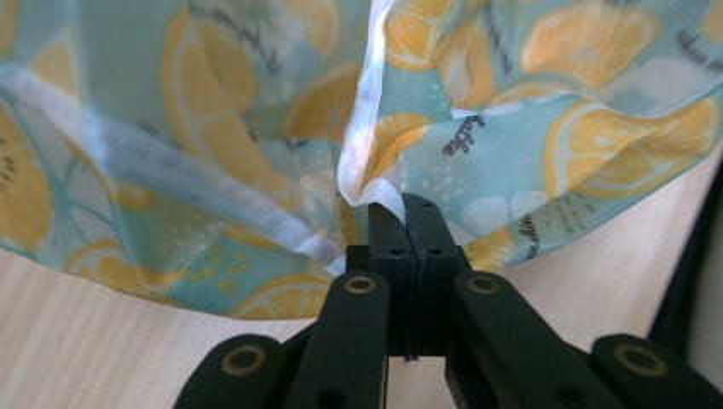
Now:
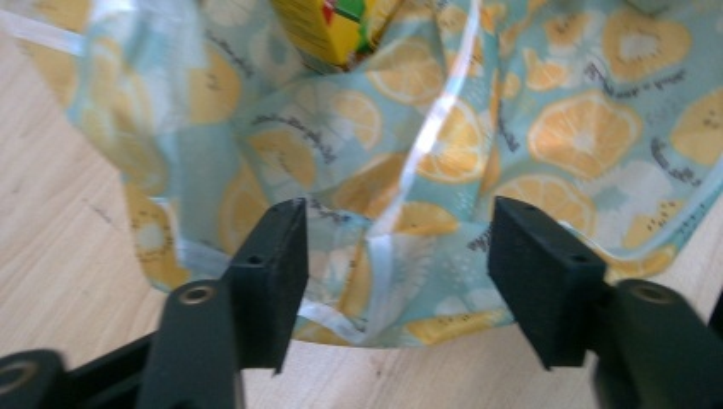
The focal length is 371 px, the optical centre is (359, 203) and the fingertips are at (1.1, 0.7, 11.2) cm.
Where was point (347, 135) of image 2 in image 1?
[296, 36]
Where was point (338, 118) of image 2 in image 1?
[283, 13]
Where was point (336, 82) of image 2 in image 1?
out of view
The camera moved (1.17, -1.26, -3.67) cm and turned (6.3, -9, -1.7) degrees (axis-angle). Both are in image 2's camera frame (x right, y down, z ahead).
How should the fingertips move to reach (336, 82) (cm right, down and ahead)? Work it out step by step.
In image 1: out of view, so can't triangulate
Estimated depth ≈ 19.6 cm
Right of the camera = (x − centre x) × depth ÷ focal length = (336 − 359) × 19.6 ÷ 371 = -1.2 cm
Down from the camera = (y − centre y) × depth ÷ focal length = (82 − 203) × 19.6 ÷ 371 = -6.4 cm
Offset = (right, down, depth) − fingertips = (-1.2, -6.4, 19.6) − (1.1, 0.7, 11.2) = (-2.3, -7.1, 8.4) cm
Would the fingertips close on that exact spot? no
